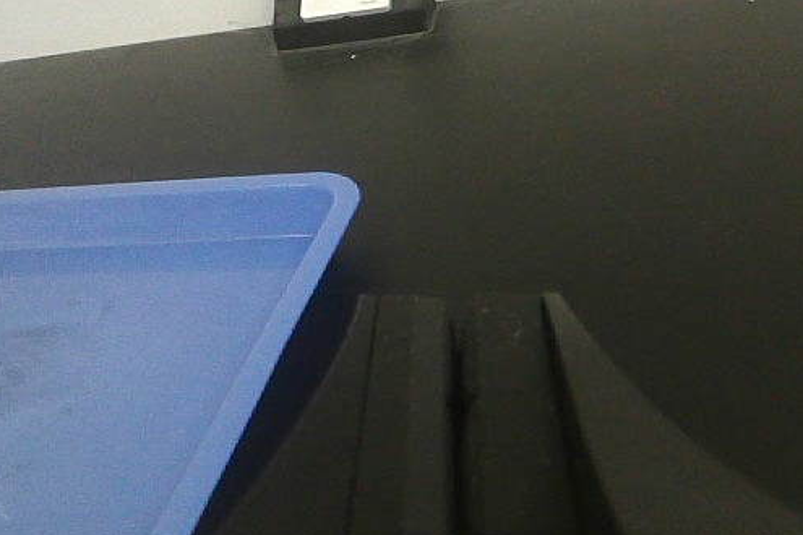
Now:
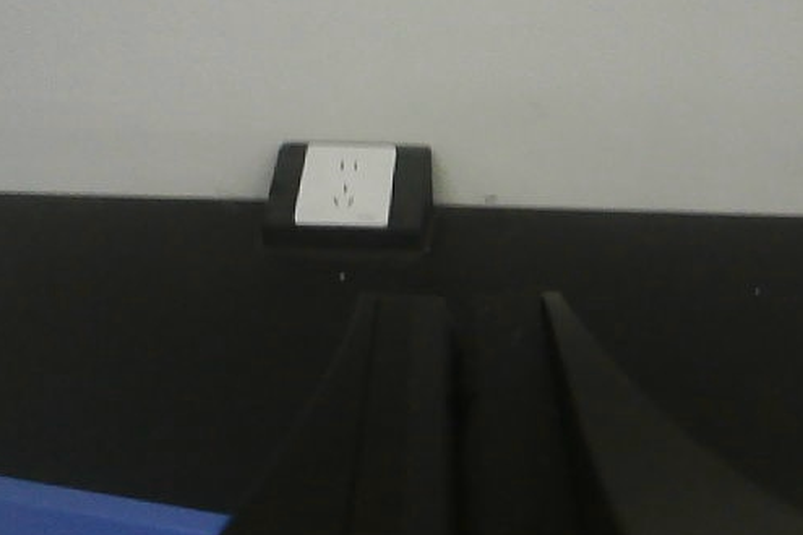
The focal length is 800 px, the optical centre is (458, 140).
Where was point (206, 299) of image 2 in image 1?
[227, 85]
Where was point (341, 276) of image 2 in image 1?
[352, 56]
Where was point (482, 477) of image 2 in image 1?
on the gripper
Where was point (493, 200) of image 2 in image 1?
out of view
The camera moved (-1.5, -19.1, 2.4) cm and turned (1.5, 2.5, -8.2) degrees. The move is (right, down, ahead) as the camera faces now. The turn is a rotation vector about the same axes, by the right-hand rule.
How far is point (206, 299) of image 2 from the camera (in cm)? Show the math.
Match in image 1: (227, 85)
Lens distortion: small
Corrected for the turn = (227, 85) rotated by (-1.5, -2.5, 8.2) degrees = (198, 70)
Parallax in y = 70 - 299 = -229 px
Pixels from centre = 70 - 140 = -70 px
Depth = (focal length × move down - pixels from centre × move ahead) / parallax = (800 × (-19.1) - (-70) × 2.4) / (-229) = (-15280 - (-168)) / (-229) = -15112 / (-229) = 66.0 cm
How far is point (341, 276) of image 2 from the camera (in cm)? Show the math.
Match in image 1: (352, 56)
Lens distortion: small
Corrected for the turn = (352, 56) rotated by (-1.5, -2.5, 8.2) degrees = (328, 60)
Parallax in y = 60 - 276 = -216 px
Pixels from centre = 60 - 140 = -80 px
Depth = (focal length × move down - pixels from centre × move ahead) / parallax = (800 × (-19.1) - (-80) × 2.4) / (-216) = (-15280 - (-192)) / (-216) = -15088 / (-216) = 69.9 cm
